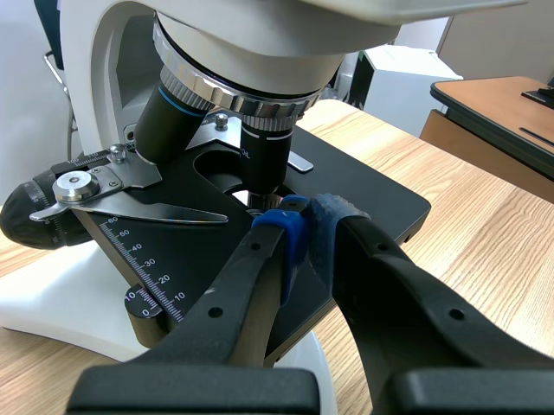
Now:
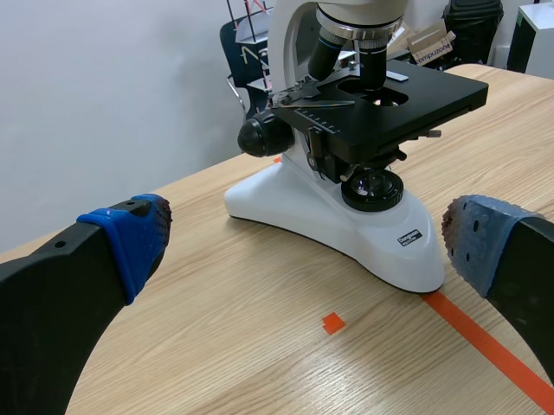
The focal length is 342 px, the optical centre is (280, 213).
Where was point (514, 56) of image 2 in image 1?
[356, 86]
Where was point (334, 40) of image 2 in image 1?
[192, 100]
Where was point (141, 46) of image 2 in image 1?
out of view
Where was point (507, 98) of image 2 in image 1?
[373, 148]
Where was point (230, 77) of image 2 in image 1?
[50, 54]
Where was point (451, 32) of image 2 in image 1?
hidden
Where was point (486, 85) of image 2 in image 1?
[426, 203]
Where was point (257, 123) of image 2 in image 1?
[41, 195]
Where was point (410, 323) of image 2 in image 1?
out of view
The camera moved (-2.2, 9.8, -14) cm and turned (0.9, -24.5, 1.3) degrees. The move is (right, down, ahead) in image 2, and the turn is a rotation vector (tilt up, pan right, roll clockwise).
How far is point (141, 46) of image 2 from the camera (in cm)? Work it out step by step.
Match in image 1: out of view, so can't triangulate
Depth by eye ~ 131.3 cm
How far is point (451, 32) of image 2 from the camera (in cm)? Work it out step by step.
Match in image 1: hidden, so can't triangulate
Depth by eye ~ 202.0 cm
